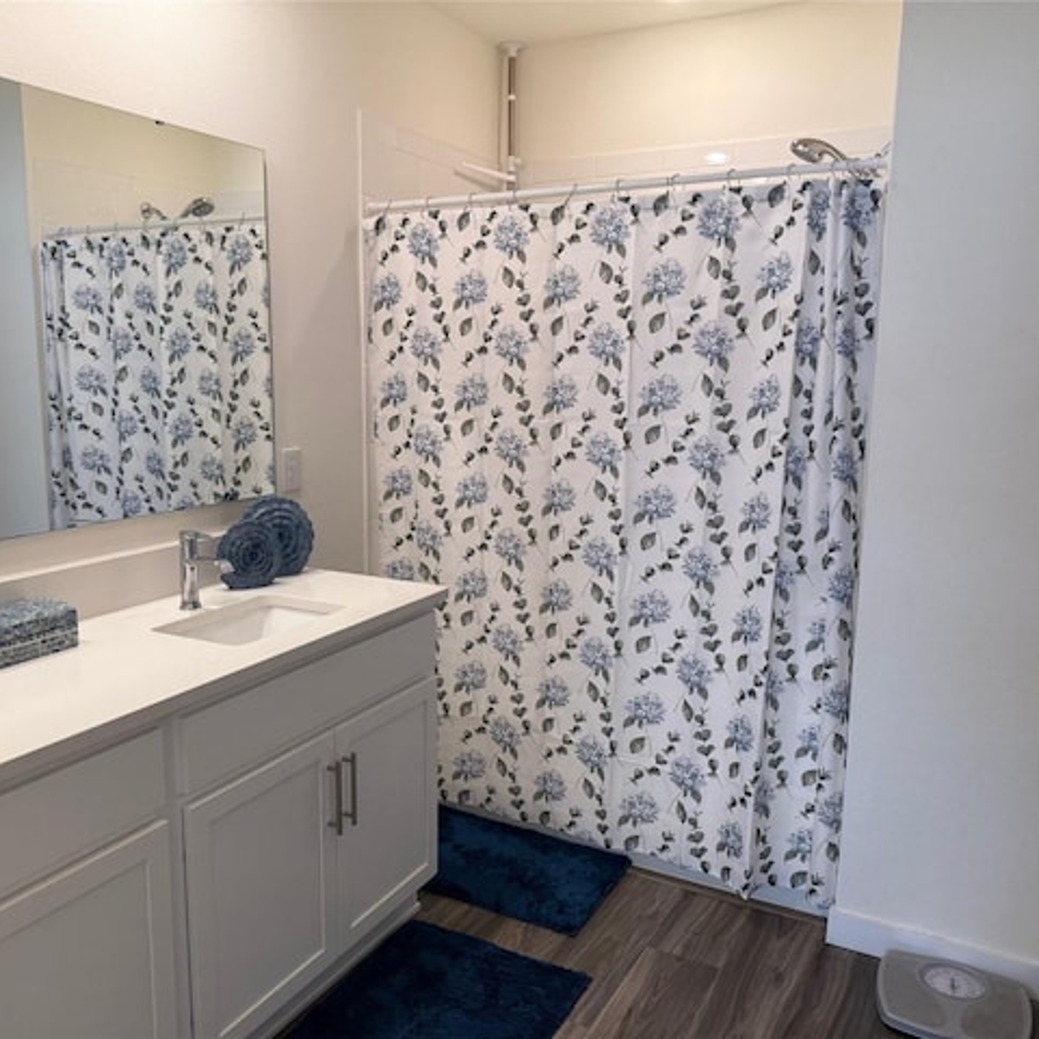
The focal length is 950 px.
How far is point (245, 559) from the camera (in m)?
2.29
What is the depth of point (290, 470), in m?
2.63
